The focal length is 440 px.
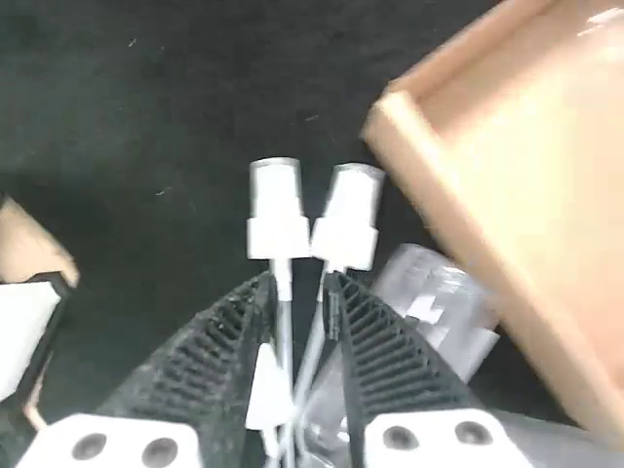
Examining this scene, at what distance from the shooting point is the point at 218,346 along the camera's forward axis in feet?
0.335

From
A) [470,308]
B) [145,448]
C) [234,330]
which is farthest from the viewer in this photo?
[470,308]

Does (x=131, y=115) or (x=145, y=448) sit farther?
(x=131, y=115)

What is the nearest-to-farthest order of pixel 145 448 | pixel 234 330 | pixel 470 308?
pixel 145 448 < pixel 234 330 < pixel 470 308

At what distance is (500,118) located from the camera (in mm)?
197

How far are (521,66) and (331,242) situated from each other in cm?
11.5

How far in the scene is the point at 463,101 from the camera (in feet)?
0.644

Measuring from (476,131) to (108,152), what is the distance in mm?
161

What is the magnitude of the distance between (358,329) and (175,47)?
0.488 feet

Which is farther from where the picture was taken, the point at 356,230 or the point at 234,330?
the point at 356,230

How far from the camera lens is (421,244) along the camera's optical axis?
196mm

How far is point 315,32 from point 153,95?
0.075m

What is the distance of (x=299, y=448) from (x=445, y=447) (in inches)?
5.16

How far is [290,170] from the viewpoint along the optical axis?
0.623 feet

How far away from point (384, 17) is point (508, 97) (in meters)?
0.065

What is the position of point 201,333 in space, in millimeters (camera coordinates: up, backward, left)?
(-24, -105, 25)

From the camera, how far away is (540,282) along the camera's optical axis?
0.648ft

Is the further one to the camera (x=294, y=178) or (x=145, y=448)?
(x=294, y=178)

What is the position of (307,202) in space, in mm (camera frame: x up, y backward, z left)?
(12, -195, -1)

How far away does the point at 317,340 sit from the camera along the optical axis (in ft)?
0.641

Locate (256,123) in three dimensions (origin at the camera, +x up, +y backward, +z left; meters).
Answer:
(0.047, -0.193, 0.021)

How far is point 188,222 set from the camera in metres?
0.194

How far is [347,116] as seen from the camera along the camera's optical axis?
194mm
